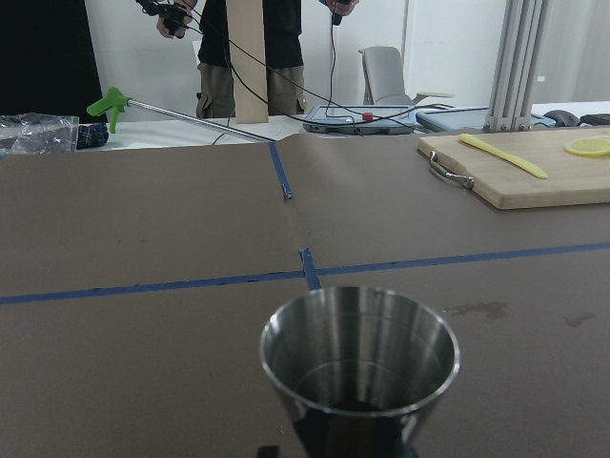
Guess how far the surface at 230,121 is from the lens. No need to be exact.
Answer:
1.31 m
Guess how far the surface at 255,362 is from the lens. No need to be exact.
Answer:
0.27 m
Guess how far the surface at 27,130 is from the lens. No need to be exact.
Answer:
0.90 m
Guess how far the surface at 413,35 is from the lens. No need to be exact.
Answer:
2.51 m
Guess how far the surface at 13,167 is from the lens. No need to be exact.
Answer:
0.62 m
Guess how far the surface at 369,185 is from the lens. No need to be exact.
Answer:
0.53 m
